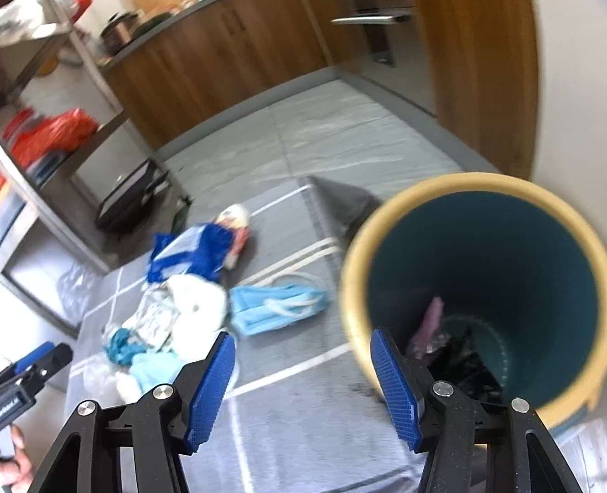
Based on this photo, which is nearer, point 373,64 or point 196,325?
point 196,325

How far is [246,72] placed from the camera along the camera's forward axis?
4.443 ft

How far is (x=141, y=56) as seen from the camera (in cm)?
111.5

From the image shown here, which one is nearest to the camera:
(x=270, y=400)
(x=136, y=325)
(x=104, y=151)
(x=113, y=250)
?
(x=270, y=400)

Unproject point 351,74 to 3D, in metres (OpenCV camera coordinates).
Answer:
(0.232, -0.842, 1.177)

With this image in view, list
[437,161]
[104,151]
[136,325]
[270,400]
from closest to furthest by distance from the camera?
[270,400] → [136,325] → [437,161] → [104,151]

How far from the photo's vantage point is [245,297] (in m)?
0.259

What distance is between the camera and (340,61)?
123.0 centimetres

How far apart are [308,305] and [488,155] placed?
51.5cm

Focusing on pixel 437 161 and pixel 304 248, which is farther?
pixel 437 161

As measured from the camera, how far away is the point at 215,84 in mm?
1365

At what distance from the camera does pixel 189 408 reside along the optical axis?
2.49 inches

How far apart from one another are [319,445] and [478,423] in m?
0.164

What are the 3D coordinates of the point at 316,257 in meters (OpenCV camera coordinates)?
(0.014, 0.012, 0.307)

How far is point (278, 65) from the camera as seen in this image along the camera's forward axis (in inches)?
53.46

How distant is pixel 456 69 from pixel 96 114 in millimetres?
1518

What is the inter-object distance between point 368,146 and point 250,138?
636 mm

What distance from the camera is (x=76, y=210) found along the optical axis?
81.5cm

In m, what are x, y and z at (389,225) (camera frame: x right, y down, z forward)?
(0.083, -0.021, 0.266)

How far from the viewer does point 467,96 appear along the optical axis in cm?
45.0

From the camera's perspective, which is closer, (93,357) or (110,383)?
(110,383)

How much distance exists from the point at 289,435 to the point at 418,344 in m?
0.229

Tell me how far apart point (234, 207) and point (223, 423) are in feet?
0.874
